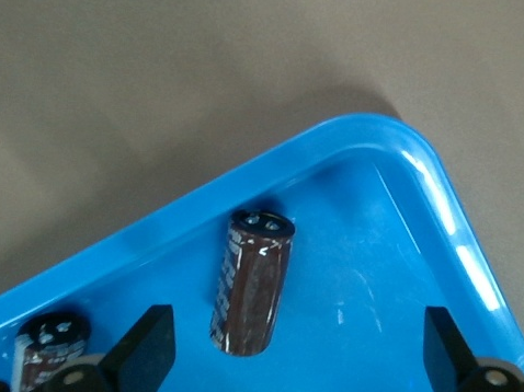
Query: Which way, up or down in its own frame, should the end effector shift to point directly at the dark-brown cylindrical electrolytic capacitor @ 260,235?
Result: It's up.
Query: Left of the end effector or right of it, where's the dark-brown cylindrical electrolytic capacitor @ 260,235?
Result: Looks like left.
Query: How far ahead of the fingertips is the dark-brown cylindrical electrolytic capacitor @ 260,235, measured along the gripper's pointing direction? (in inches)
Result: 0.6 in ahead.
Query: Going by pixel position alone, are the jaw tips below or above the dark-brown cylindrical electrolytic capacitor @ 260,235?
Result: The jaw tips appear below the dark-brown cylindrical electrolytic capacitor @ 260,235 in the picture.
